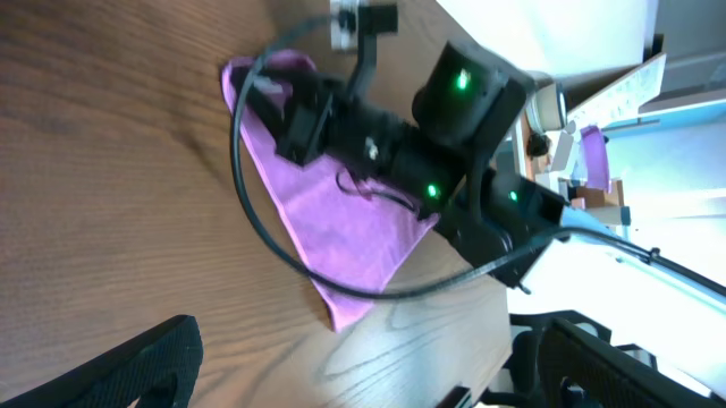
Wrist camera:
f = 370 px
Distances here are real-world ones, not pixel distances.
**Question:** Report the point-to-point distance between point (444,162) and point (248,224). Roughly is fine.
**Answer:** 0.18 metres

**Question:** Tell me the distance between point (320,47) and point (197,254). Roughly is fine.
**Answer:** 0.27 metres

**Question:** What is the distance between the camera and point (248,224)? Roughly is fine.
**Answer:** 0.33 metres

